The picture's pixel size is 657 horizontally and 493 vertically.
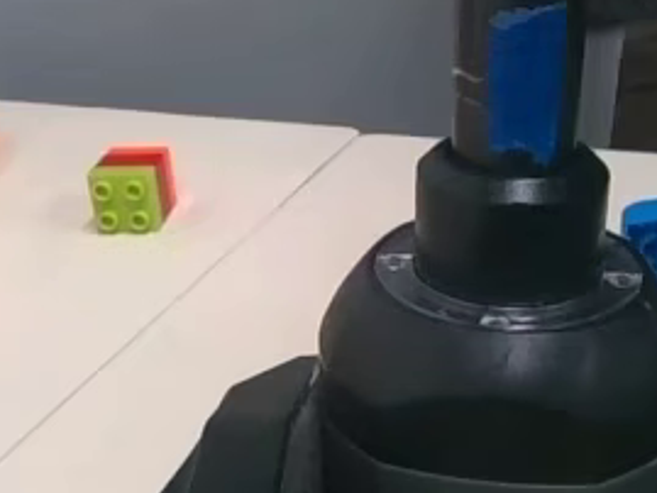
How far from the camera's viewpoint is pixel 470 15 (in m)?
0.07

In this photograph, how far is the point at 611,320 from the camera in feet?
0.25

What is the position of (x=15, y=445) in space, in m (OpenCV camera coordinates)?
(-0.106, 0.068, 0.334)

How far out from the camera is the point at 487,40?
0.238 ft

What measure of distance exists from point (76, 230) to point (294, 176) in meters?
0.12

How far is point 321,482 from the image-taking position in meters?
0.09

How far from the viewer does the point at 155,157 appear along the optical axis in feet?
1.65

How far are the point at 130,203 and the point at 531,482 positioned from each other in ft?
1.44

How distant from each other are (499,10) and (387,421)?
1.32 inches

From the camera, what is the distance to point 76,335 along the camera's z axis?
403 millimetres

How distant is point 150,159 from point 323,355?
42.4 cm

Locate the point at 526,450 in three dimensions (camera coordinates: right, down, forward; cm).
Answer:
(1.5, 1.6, 7.4)

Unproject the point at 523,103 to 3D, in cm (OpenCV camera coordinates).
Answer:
(1.5, -1.1, 7.4)

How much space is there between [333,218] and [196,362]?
0.483 feet

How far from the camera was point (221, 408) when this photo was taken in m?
0.08

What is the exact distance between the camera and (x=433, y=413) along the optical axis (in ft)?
0.25

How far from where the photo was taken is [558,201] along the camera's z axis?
7.5 centimetres

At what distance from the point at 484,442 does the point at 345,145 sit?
0.53 meters
